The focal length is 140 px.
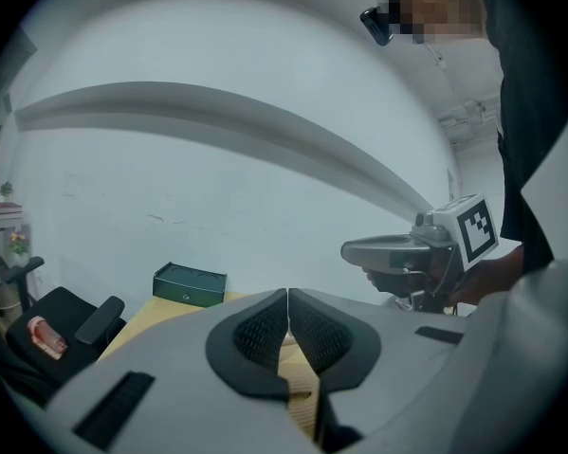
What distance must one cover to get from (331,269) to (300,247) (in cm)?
24.4

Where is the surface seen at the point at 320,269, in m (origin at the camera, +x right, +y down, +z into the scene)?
(0.195, 0.227, 0.731)

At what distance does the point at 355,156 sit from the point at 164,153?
2.906 feet

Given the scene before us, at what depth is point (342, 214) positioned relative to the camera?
30.11 inches

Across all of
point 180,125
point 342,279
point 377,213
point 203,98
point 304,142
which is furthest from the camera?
point 377,213

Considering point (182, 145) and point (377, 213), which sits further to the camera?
point (377, 213)

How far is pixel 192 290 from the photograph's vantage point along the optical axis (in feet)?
1.289

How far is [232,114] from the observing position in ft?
1.623

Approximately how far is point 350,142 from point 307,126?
0.676 ft

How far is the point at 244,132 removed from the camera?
21.66 inches

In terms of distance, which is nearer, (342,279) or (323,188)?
(323,188)

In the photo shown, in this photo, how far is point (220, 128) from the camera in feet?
1.683

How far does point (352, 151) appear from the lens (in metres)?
0.610

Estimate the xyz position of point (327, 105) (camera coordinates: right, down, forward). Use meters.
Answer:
(0.194, -0.537, 0.502)

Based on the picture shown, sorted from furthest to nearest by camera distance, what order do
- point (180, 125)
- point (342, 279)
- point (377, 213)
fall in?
point (377, 213) > point (342, 279) > point (180, 125)

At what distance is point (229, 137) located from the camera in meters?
0.531

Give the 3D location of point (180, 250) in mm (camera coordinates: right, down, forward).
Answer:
(-408, 96, 493)

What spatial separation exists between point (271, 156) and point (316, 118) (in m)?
0.253

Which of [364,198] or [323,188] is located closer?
[323,188]

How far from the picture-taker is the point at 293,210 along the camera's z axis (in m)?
0.654

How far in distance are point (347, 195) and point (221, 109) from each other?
76.4cm

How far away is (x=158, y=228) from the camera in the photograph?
457mm

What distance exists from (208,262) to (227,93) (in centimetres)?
64.7
